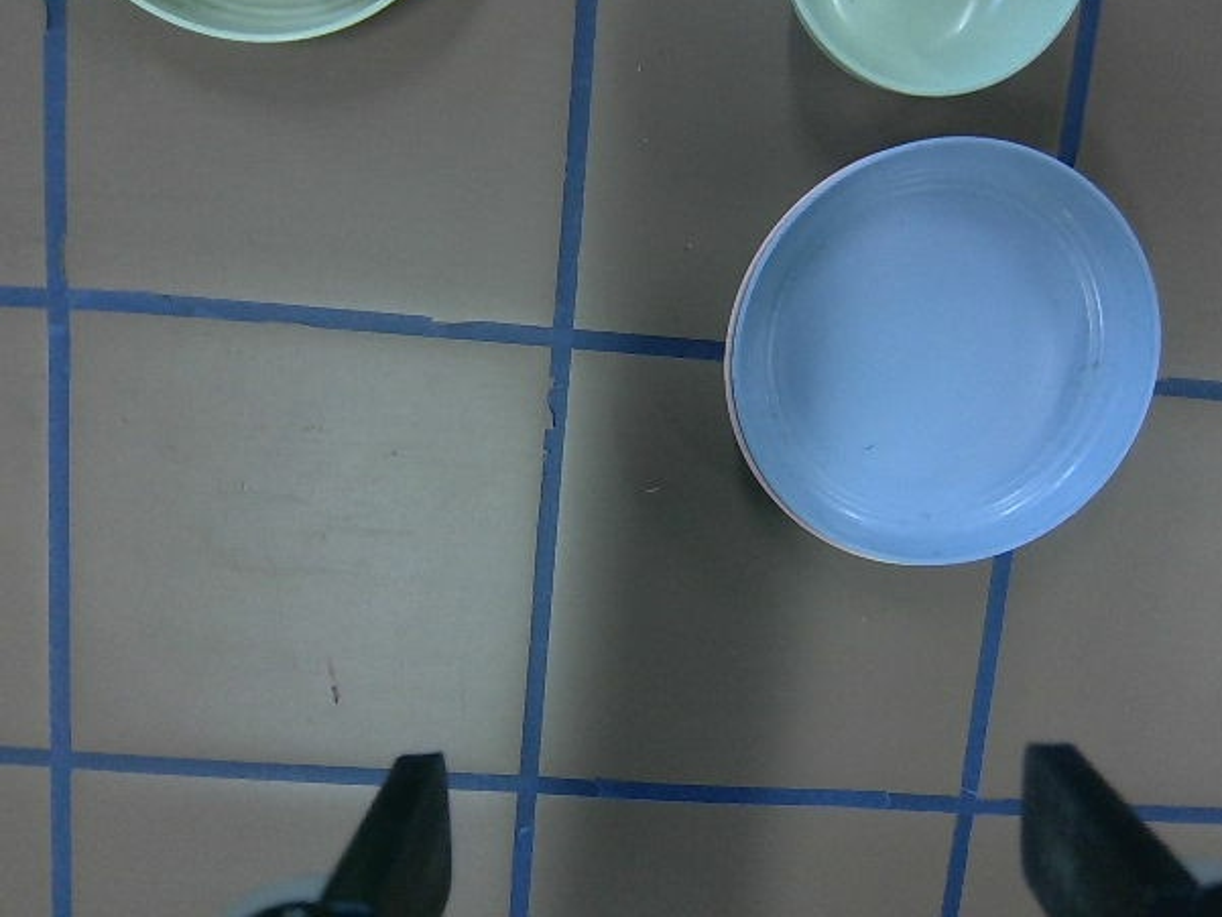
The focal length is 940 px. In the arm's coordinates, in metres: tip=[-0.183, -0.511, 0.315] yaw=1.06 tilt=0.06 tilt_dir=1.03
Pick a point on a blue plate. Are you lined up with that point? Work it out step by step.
Blue plate: pixel (946, 328)
Where the gripper would land: (643, 472)
Error right in the image ~ 0.154 m
Error up in the image ~ 0.070 m
Image right, in the arm's axes = (cos(yaw), sin(yaw)) = (cos(1.06), sin(1.06)) = (0.489, 0.872)
Image up, in the arm's axes = (-sin(yaw), cos(yaw)) = (-0.872, 0.489)
Move = error right * image right + error up * image up = 0.154 * (0.489, 0.872) + 0.070 * (-0.872, 0.489) = (0.014, 0.169) m
Target = tip + move = (-0.183, -0.511) + (0.014, 0.169) = (-0.169, -0.342) m
Distance to move = sqrt(0.014**2 + 0.169**2) = 0.170 m
Lined up (within 0.02 m)? 0.170 >= 0.02, so no
